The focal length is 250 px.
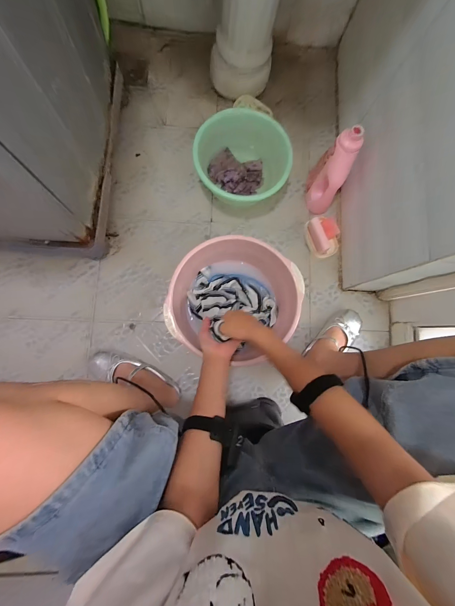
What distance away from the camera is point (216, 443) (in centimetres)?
37.4

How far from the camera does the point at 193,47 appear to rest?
2.576 feet

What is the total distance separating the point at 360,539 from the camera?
0.712 feet

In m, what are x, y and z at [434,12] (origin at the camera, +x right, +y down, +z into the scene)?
(0.389, -0.546, 0.463)

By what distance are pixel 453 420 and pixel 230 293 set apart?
1.621 ft

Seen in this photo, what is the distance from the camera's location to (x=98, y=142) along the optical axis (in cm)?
59.8

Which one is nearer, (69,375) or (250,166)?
(69,375)

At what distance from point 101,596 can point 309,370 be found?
333 mm

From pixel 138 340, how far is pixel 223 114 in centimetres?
66.3

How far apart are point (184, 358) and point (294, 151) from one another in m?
0.743

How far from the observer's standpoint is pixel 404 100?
52.2 cm

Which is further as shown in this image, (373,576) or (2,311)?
(2,311)

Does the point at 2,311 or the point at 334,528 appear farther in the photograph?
the point at 2,311

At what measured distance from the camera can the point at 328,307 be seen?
73.9 centimetres

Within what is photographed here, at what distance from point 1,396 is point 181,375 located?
0.478 meters

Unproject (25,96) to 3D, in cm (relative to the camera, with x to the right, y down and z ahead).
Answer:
(-29.4, -30.3, 36.4)

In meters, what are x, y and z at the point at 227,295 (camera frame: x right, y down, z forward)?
(0.000, -0.021, 0.673)

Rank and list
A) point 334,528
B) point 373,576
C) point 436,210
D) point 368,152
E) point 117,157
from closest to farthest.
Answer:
point 373,576 < point 334,528 < point 436,210 < point 368,152 < point 117,157

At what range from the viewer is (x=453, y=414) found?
288 mm

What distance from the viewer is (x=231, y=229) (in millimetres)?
750

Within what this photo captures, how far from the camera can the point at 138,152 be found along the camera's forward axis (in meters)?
0.756

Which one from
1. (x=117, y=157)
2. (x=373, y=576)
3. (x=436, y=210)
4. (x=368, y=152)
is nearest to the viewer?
(x=373, y=576)

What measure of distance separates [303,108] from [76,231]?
2.609ft
